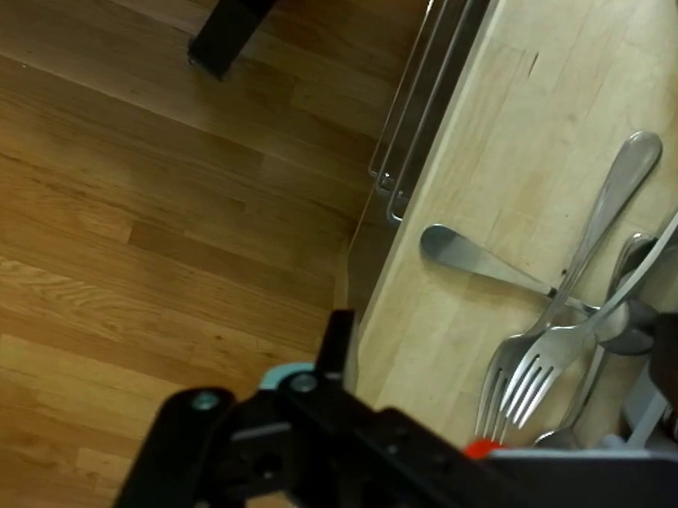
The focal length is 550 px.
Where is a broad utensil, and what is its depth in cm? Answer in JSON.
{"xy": [640, 151], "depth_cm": 30.6}
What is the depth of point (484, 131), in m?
0.294
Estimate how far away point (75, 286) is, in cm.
120.1
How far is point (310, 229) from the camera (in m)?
1.204
